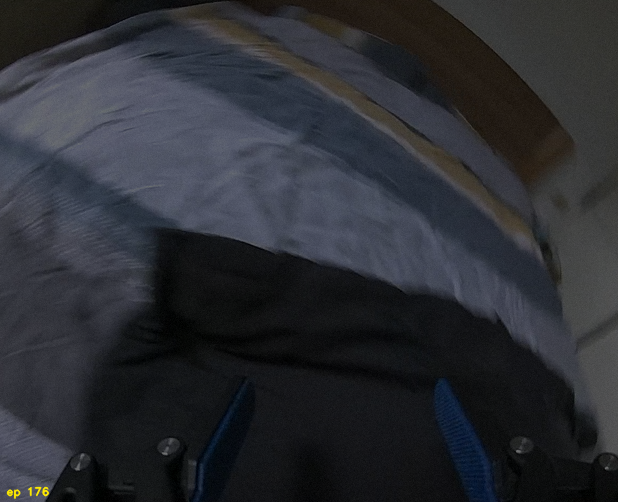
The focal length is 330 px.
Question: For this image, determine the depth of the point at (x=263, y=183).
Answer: around 17.9 in

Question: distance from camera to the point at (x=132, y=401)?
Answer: around 8.0 in

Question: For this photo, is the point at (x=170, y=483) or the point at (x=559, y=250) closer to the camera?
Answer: the point at (x=170, y=483)

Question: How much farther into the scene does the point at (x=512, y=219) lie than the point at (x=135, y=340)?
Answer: around 34.7 in

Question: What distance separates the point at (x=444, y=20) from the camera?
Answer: around 42.8 in

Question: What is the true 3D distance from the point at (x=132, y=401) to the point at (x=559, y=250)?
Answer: around 88.5 in

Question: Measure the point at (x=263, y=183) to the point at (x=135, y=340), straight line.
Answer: around 11.2 in

